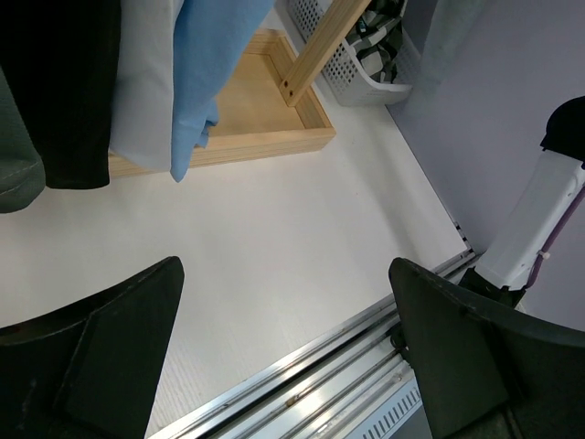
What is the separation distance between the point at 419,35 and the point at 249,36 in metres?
0.74

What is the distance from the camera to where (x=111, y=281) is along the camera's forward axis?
1.302 feet

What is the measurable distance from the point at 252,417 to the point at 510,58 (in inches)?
30.89

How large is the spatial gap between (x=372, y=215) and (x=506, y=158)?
33.9 cm

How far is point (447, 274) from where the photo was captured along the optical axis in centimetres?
71.0

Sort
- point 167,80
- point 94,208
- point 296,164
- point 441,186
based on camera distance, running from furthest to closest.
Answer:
point 441,186 > point 296,164 > point 94,208 > point 167,80

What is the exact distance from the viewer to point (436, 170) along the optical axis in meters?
0.87

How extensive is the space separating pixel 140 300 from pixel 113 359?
20mm

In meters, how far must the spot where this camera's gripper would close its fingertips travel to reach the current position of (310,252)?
0.41

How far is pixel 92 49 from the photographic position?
19.0cm

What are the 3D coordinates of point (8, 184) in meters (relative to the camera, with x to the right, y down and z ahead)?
(-0.133, -0.018, 0.164)

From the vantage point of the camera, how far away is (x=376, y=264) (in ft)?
2.02

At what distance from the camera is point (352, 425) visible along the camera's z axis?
0.47 metres

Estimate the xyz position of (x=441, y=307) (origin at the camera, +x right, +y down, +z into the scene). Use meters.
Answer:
(0.043, 0.025, 0.103)

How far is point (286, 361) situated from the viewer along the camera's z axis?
1.515ft

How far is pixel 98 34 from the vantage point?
18.5 centimetres

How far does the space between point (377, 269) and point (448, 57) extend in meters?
0.52

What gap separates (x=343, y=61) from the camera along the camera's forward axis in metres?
0.68

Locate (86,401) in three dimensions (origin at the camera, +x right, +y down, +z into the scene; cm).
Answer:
(-4.6, 4.0, 7.8)

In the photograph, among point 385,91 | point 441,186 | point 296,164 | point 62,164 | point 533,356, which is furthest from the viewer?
point 441,186

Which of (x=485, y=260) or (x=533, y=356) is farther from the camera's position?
(x=485, y=260)

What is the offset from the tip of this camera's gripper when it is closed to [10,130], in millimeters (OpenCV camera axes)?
(-123, -60, 6)

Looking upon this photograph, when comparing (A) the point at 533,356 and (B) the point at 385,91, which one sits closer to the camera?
(A) the point at 533,356

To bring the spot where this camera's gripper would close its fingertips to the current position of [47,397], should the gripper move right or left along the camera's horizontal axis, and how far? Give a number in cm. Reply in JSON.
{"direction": "left", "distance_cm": 4.4}

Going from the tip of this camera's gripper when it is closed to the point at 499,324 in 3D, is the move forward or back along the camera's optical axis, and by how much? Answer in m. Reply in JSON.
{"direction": "back", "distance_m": 0.069}

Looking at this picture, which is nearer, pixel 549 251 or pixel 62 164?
pixel 62 164

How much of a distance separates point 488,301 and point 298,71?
23.45 inches
